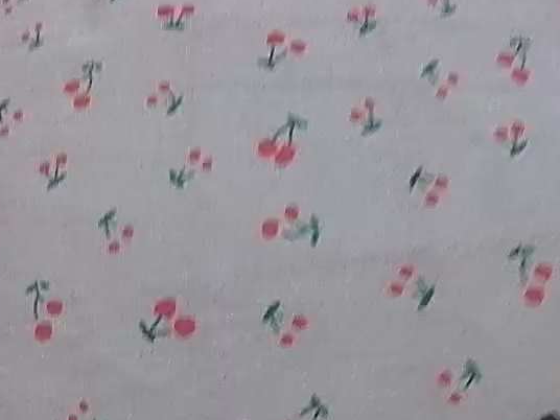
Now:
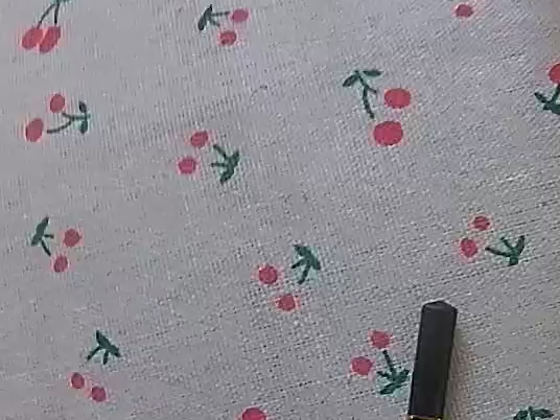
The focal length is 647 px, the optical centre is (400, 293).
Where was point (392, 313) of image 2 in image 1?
[521, 416]
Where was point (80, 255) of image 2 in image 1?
[305, 337]
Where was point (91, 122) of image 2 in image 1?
[320, 237]
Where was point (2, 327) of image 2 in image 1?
[228, 378]
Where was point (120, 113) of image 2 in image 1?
[346, 237]
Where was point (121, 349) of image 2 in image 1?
[329, 411]
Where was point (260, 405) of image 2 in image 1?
out of view
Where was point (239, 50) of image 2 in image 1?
[439, 211]
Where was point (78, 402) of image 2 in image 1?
out of view
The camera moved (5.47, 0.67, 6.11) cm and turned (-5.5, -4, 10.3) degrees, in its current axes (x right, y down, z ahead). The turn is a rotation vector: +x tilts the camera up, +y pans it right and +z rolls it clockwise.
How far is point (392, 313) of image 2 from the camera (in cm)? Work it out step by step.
Match in image 1: (521, 416)
Lens distortion: small
Without the rotation = (521, 416) rotated by (5.5, 4, -10.3) degrees = (581, 327)
Parallax in x = 581 − 392 = 189 px
Pixels from centre = 581 − 400 = 181 px
Depth = (focal length × move right − pixels from centre × move ahead) / parallax = (647 × 5.47 − 181 × 6.11) / 189 = (3539.09 − 1105.91) / 189 = 2433.18 / 189 = 12.9 cm
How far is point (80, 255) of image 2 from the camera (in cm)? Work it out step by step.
Match in image 1: (305, 337)
Lens distortion: too large to triangulate
Estimated depth ≈ 12.5 cm
